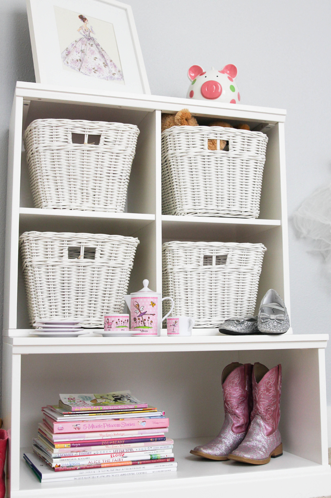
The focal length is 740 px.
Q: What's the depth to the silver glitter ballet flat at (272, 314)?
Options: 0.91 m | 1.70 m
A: 1.70 m
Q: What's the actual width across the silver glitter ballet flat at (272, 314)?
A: 0.07 m
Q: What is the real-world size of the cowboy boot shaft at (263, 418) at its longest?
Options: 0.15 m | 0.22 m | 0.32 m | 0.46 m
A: 0.22 m
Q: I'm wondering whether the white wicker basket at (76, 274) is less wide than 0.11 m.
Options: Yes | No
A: No
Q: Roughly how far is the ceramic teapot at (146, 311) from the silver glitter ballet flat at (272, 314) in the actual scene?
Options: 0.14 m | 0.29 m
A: 0.29 m
